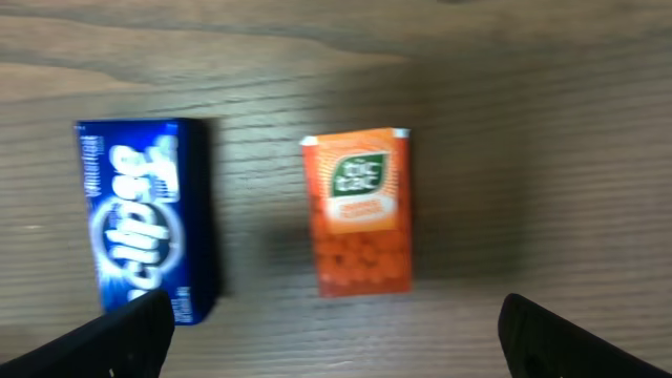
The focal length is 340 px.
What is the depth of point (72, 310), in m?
0.149
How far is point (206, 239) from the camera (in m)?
0.138
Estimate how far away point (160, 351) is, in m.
0.096
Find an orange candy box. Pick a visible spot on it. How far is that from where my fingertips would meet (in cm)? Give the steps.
Where the fingertips would meet: at (329, 316), depth ≈ 9.6 cm
Orange candy box: at (359, 226), depth ≈ 12.8 cm
Ahead = object depth − fingertip depth = 12.8 − 9.6 = 3.2 cm
Right of the fingertips ≈ 1.1 cm
Down from the fingertips ≈ -2.2 cm
Distance = √(ahead² + right² + down²) = √(3.2² + 1.1² + (-2.2)²) = 4.0 cm
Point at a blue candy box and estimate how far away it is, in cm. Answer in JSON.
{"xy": [147, 231], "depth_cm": 12.0}
